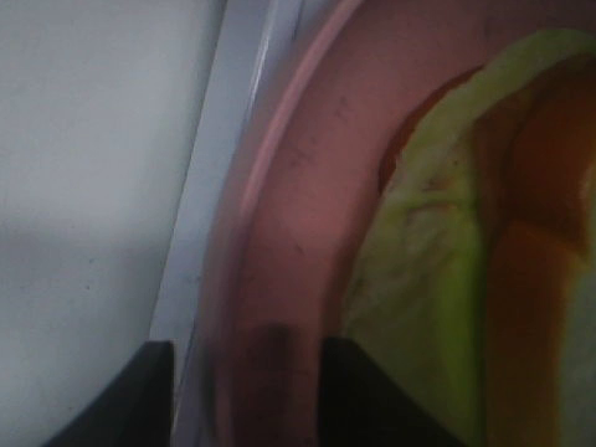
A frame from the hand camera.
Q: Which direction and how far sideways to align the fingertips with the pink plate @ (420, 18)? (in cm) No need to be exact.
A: right by 4 centimeters
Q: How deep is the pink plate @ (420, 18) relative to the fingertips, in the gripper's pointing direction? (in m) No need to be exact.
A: 0.05 meters
